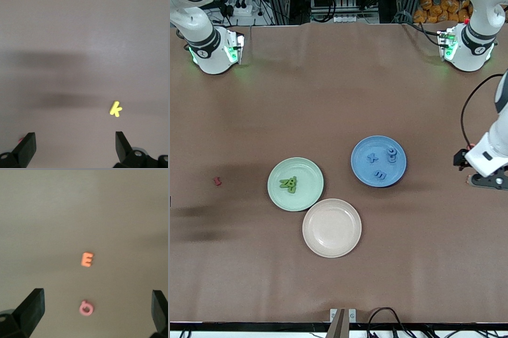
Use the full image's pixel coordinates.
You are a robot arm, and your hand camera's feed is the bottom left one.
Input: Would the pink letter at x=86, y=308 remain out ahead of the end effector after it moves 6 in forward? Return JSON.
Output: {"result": true}
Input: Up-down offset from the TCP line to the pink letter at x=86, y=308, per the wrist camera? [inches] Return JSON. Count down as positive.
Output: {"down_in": 6.0}
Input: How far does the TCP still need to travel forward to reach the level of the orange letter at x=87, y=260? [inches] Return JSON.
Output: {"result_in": 9.7}
